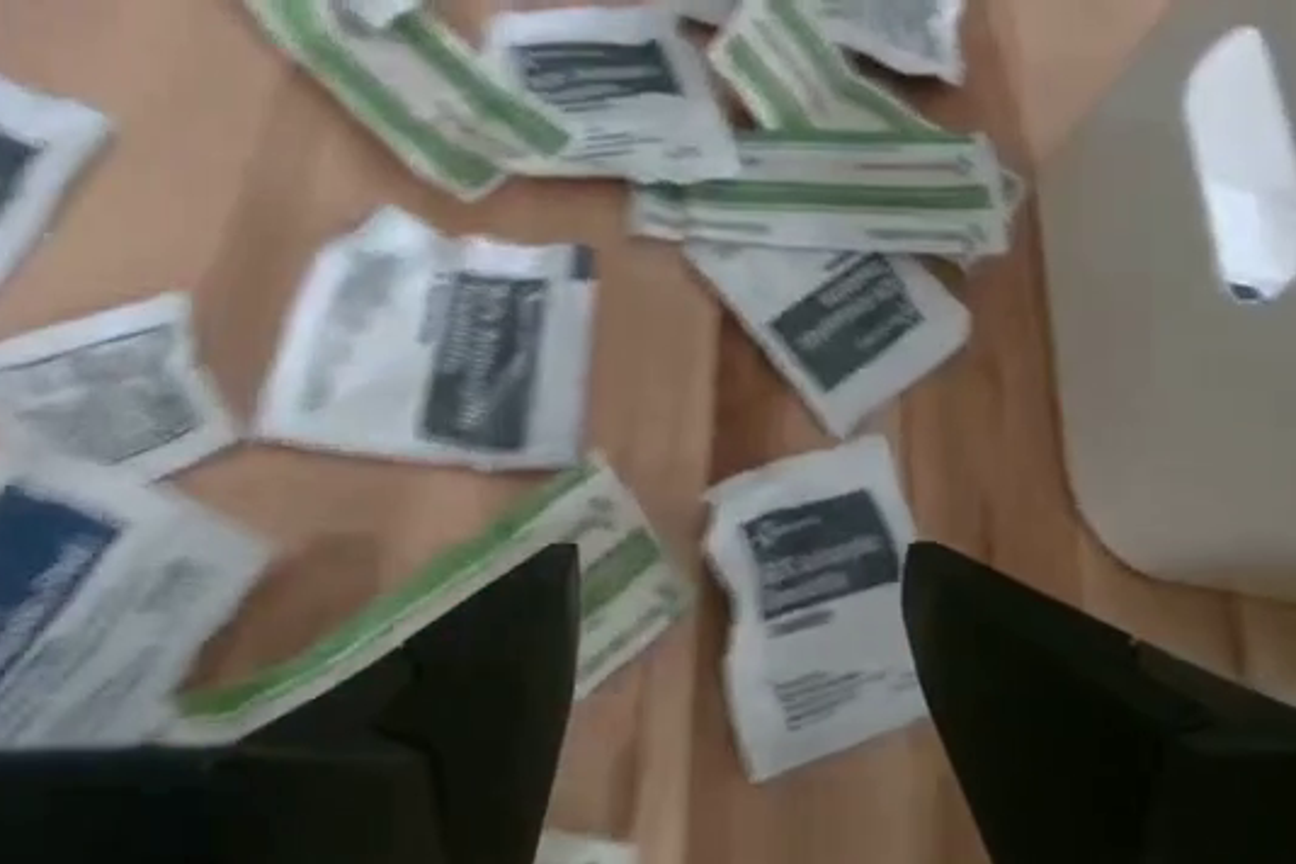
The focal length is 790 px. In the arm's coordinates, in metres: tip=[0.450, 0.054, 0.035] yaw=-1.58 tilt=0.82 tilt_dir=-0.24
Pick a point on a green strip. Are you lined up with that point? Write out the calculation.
Green strip: at (462, 559)
Spot straight below the gripper: (687, 623)
Offset right in the picture: about -0.041 m
Offset up in the picture: about 0.009 m
Picture right, in the arm's axes = (cos(yaw), sin(yaw)) = (cos(-1.58), sin(-1.58)) = (-0.009, -1.000)
Picture up, in the arm's axes = (-sin(yaw), cos(yaw)) = (1.000, -0.009)
Move = offset right * picture right + offset up * picture up = -0.041 * (-0.009, -1.000) + 0.009 * (1.000, -0.009) = (0.009, 0.041) m
Target = tip + move = (0.450, 0.054) + (0.009, 0.041) = (0.459, 0.095) m
Distance to move = sqrt(0.009^2 + 0.041^2) = 0.042 m
Lined up (within 0.02 m)? 0.042 >= 0.02, so no
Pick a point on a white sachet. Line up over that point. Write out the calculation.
White sachet: at (806, 537)
Spot straight below the gripper: (687, 623)
Offset right in the picture: about 0.024 m
Offset up in the picture: about 0.017 m
Picture right, in the arm's axes = (cos(yaw), sin(yaw)) = (cos(-1.58), sin(-1.58)) = (-0.009, -1.000)
Picture up, in the arm's axes = (-sin(yaw), cos(yaw)) = (1.000, -0.009)
Move = offset right * picture right + offset up * picture up = 0.024 * (-0.009, -1.000) + 0.017 * (1.000, -0.009) = (0.017, -0.024) m
Target = tip + move = (0.450, 0.054) + (0.017, -0.024) = (0.467, 0.030) m
Distance to move = sqrt(0.017^2 + (-0.024)^2) = 0.029 m
Lined up to begin with (within 0.02 m)? 0.029 >= 0.02, so no
